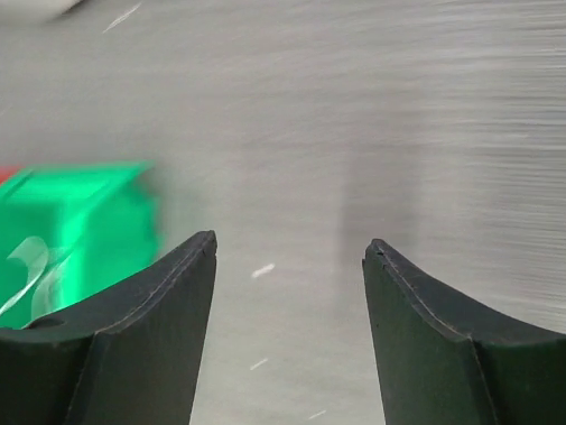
Q: Could you work out how far sideways the hand needs to shift to line up with the open-topped green plastic bin at (29, 267)?
a: 20.4 centimetres to the right
b: 20.4 centimetres to the left
A: b
Q: fingertips to the open-topped green plastic bin at (29, 267), forward component along the gripper's pointing direction only?
a: 1.4 centimetres
b: 2.6 centimetres
c: 4.9 centimetres
d: 9.0 centimetres
A: d
